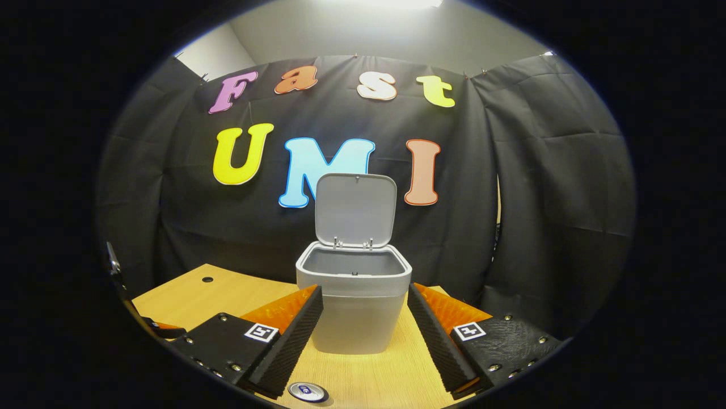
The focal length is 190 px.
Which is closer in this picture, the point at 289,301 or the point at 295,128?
the point at 289,301

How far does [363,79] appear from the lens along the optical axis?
0.66 m

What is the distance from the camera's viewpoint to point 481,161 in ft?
2.12

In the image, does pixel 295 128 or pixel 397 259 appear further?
pixel 295 128

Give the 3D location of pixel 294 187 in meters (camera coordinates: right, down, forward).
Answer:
(-0.264, -0.092, 0.637)

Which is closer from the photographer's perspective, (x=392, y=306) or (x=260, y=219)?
(x=392, y=306)

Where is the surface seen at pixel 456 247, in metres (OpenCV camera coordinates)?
(0.399, 0.186, 0.703)

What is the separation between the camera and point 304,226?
661 millimetres

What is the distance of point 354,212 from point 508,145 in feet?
2.35

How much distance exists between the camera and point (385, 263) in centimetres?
43.7

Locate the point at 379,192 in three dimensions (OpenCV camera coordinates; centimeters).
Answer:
(3.4, -4.4, 42.1)

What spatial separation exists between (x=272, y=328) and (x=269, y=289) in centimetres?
60.3

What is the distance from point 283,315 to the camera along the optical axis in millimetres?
89

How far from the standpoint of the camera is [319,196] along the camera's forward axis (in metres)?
0.41

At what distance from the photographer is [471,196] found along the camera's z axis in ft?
2.22

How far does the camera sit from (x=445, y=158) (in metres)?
0.71

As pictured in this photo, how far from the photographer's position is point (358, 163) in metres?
0.65

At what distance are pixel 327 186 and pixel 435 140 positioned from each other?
1.845ft

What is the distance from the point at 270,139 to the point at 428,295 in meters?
0.78

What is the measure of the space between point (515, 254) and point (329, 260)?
2.238ft

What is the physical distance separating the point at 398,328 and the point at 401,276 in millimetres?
315

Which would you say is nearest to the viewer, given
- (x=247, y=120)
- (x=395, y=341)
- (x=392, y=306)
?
(x=392, y=306)

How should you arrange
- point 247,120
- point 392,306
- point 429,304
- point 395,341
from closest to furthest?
point 429,304 → point 392,306 → point 395,341 → point 247,120
